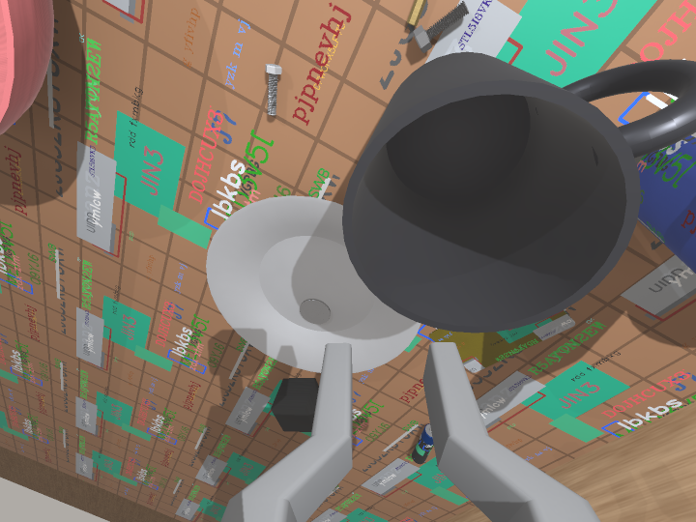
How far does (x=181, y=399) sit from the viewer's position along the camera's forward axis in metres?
0.396

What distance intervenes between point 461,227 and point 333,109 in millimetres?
95

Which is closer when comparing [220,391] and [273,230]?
[273,230]

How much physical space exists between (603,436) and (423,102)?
0.345m

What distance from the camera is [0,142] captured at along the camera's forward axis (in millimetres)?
250

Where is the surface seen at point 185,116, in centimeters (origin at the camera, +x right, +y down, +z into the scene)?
(-9.9, -8.8, 21.3)

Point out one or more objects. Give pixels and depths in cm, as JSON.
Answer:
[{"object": "plate", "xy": [294, 270], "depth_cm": 25.7}, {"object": "cube", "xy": [296, 404], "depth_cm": 30.8}, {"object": "card", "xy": [503, 342], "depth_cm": 26.2}, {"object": "coin", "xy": [315, 311], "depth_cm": 27.3}, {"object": "battery", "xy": [423, 446], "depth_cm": 33.2}, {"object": "bolt", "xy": [438, 27], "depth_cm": 16.0}]

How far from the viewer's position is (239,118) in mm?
208

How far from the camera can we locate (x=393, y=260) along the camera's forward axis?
140 mm

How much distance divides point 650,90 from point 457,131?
0.079 metres

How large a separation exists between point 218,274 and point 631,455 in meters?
0.642

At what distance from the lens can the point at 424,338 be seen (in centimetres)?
27.6

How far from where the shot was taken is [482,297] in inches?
5.20

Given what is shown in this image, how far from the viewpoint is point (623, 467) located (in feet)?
1.721

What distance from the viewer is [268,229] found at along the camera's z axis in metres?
0.234

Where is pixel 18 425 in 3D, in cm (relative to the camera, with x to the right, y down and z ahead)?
(-49.2, 24.6, 52.6)

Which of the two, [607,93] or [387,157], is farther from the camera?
[387,157]
